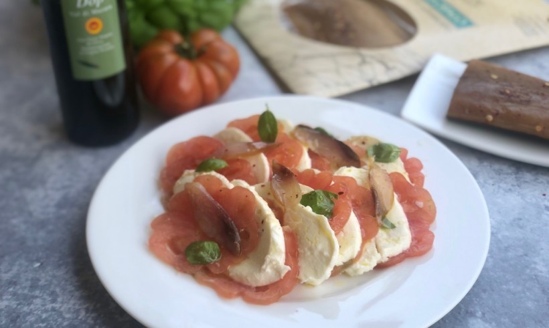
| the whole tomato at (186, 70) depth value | 67.8cm |
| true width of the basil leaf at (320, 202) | 2.1cm |
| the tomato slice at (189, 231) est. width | 7.3cm |
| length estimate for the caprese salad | 18.2cm |
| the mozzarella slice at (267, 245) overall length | 7.7cm |
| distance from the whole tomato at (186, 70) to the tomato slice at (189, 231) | 19.5cm |
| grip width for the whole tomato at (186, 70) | 8.7cm |
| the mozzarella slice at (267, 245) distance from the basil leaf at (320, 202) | 4.3cm |
